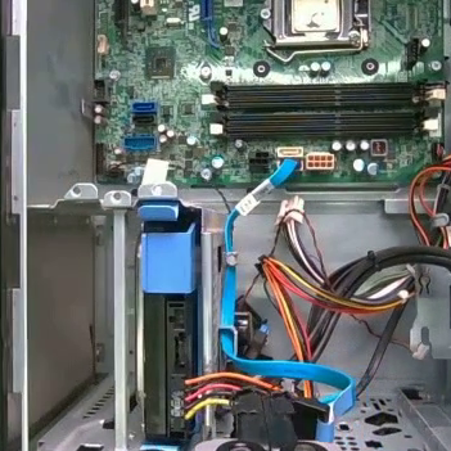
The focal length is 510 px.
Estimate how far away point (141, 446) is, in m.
0.224
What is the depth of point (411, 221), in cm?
34.1
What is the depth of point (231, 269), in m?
0.307
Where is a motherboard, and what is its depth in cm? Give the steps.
Position in the image: (269, 35)
Endpoints: (97, 46), (442, 46)
Size in the image = 442 - 97 = 345 px
Real size ~ 24.5 cm
Distance = focal length * real size / size in the image = 510 * 24.5 / 345 = 36.2 cm
